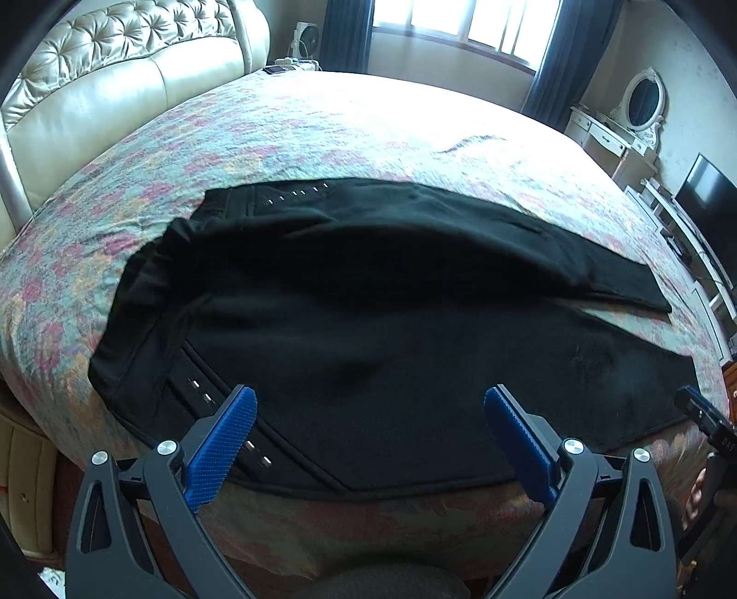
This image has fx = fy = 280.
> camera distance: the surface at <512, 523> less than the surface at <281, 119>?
yes
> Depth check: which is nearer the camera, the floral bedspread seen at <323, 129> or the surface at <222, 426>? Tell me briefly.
Closer: the surface at <222, 426>
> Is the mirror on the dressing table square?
No, the mirror on the dressing table is oval.
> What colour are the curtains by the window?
Dark blue
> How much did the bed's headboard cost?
Can't tell from the photo
